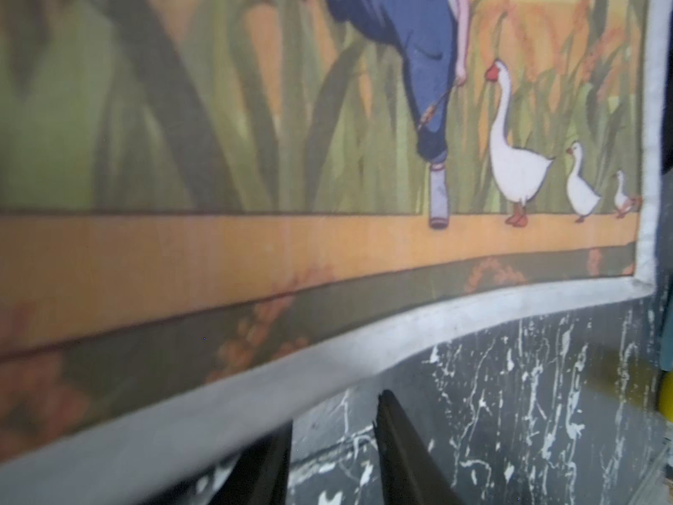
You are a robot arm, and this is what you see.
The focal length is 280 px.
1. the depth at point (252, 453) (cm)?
6.7 centimeters
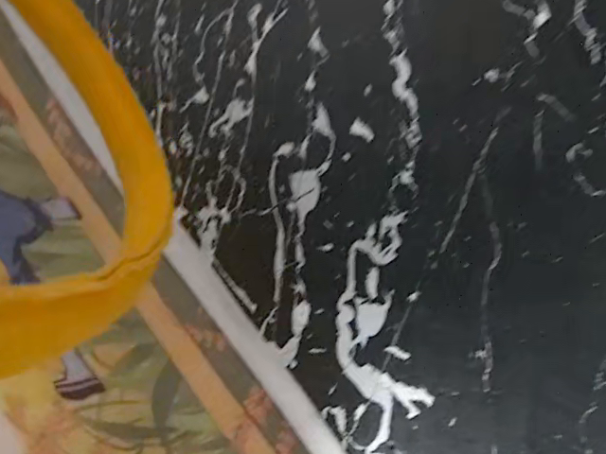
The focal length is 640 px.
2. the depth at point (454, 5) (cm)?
30.0 centimeters
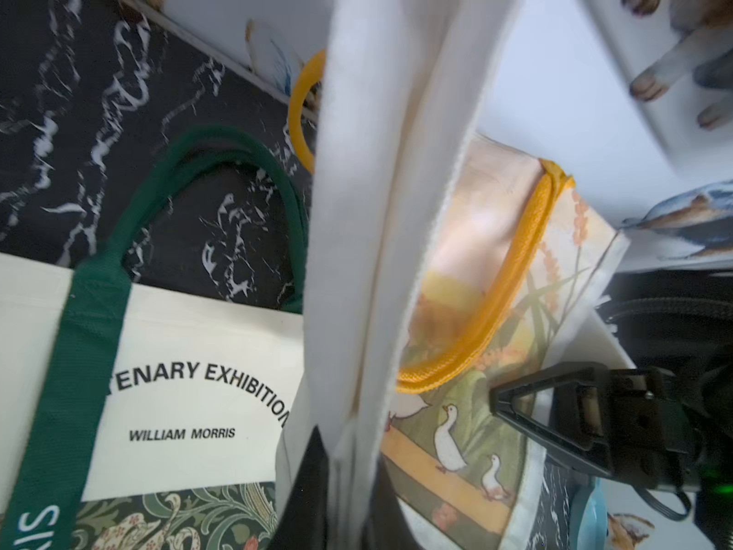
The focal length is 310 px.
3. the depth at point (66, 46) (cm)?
22.6 centimeters
